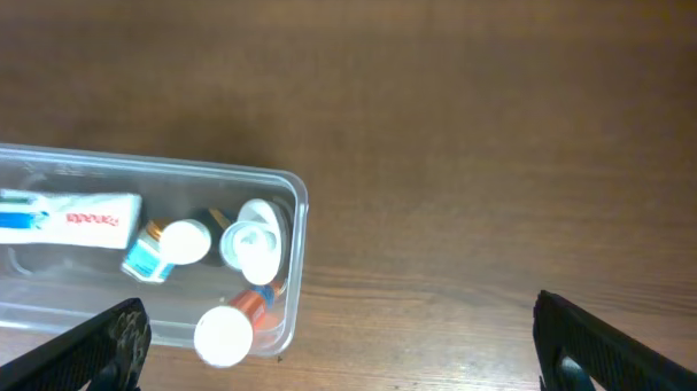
> gripper pushed 40 cm where it points... still short of the container near (37, 287)?
No
> Find the left/right offset of the container near (37, 287) relative to the tips of the gripper. Measure in cm. Answer in a sentence.
The arm's lateral step to align the jaws with the container near (37, 287) is 29.2 cm to the left.
